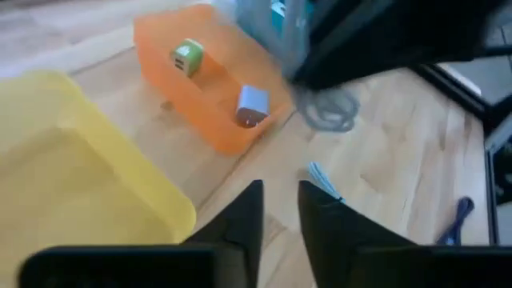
Input: With y pointing up, when moving the mouse from the green cube at x=186, y=58 to the lavender cube at x=252, y=105, is the vertical offset positive or negative?
Output: negative
Input: If pixels are streamed from the bottom row upward, does the green cube at x=186, y=58 arrive after the lavender cube at x=252, y=105?
Output: yes
